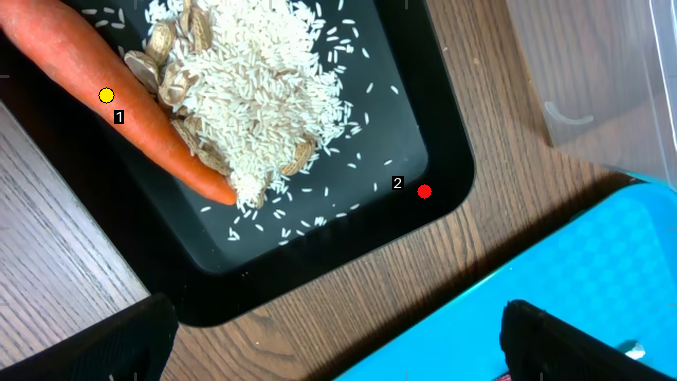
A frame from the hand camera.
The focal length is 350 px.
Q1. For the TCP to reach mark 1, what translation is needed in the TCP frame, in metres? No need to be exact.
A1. 0.11 metres to the left, 0.04 metres up, 0.09 metres forward

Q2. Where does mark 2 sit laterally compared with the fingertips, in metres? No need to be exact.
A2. 0.05 metres to the right

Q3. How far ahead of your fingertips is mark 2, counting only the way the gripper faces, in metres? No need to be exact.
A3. 0.13 metres

